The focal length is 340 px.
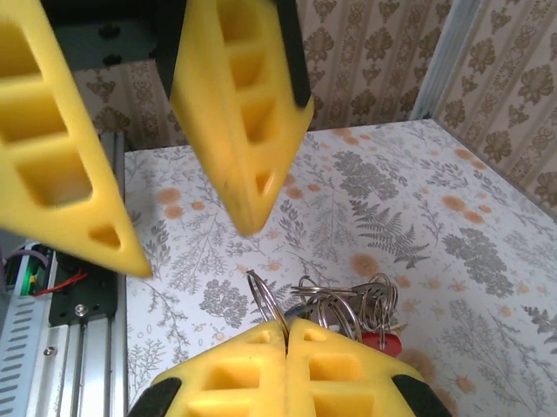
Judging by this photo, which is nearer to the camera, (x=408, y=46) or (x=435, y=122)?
(x=408, y=46)

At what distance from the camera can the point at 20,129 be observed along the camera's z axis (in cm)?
6.6

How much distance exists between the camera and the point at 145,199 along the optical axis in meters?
0.550

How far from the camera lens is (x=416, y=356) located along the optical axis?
1.303ft

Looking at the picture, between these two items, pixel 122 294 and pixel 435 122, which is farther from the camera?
pixel 435 122

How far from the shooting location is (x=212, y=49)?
0.078m

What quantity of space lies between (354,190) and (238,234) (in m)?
0.231

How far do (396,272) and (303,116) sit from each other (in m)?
0.438

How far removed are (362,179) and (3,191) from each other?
24.01 inches

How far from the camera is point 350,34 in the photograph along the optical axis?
69.8 cm

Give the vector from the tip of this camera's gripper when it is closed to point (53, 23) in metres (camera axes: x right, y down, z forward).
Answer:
(-0.065, -0.087, 0.001)

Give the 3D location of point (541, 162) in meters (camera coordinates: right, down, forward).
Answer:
(0.498, -0.087, 0.641)

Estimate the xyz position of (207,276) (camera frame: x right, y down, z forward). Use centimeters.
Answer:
(-9.8, 9.2, 45.5)

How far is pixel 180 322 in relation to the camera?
0.405 metres

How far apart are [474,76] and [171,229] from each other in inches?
28.36

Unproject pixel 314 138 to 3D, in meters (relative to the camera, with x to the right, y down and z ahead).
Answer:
(0.071, -0.148, 0.723)

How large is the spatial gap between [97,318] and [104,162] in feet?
1.312

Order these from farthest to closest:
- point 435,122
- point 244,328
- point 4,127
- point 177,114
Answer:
1. point 435,122
2. point 244,328
3. point 177,114
4. point 4,127

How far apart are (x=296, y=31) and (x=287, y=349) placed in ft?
0.257

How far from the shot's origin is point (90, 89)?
2.005ft

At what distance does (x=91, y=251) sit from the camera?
0.234ft

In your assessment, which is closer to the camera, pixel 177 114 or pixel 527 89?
pixel 177 114

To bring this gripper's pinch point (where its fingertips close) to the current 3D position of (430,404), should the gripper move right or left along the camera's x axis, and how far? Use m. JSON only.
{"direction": "right", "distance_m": 0.023}

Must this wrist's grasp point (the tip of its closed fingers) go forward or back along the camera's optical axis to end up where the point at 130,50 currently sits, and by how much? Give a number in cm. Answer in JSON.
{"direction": "forward", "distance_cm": 2.3}

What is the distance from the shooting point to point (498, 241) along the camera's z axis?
0.546m

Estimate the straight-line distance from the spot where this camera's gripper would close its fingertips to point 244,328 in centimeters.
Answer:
33.4

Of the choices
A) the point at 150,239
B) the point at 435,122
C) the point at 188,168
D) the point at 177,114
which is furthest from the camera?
the point at 435,122
